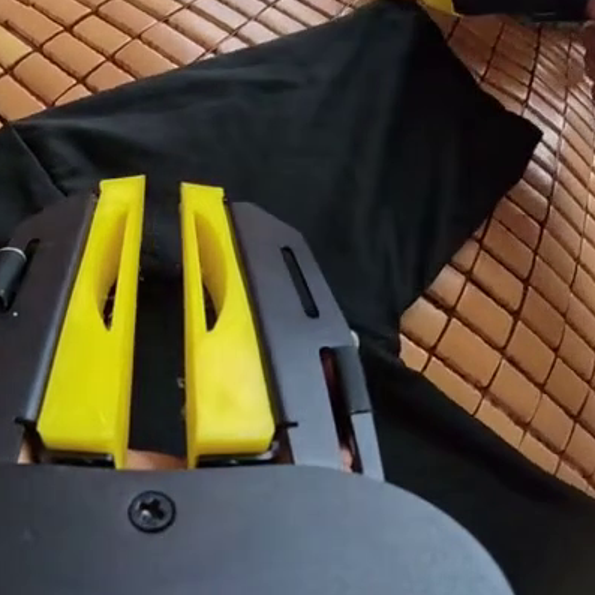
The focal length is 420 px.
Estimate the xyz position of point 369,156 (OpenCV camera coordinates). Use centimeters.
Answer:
(4.6, -8.2, 24.7)

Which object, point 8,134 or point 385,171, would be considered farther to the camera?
point 385,171

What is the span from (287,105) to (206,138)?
0.058 m

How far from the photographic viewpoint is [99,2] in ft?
0.705

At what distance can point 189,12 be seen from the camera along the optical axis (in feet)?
0.776

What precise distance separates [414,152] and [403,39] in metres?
0.103

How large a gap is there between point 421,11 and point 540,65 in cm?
14.1

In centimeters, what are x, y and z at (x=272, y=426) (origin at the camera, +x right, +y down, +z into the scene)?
(-0.3, 2.2, 7.2)

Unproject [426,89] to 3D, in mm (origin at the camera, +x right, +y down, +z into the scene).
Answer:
(100, -141, 279)

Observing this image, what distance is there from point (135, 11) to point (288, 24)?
0.111 meters

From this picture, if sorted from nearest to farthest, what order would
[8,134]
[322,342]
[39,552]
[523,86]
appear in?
[39,552], [322,342], [8,134], [523,86]

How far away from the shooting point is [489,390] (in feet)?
0.783

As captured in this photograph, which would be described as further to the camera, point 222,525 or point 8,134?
point 8,134

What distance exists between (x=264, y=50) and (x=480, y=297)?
0.669 feet

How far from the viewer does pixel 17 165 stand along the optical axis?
0.167 m

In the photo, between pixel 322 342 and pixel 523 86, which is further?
pixel 523 86

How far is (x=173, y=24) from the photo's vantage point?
23.0 cm

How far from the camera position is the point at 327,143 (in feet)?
0.786

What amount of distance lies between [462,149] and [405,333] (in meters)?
0.136

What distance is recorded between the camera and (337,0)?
28.6 centimetres

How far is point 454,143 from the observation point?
274 millimetres

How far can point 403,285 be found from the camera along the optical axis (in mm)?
235

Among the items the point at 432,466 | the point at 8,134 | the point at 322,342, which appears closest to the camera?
the point at 322,342
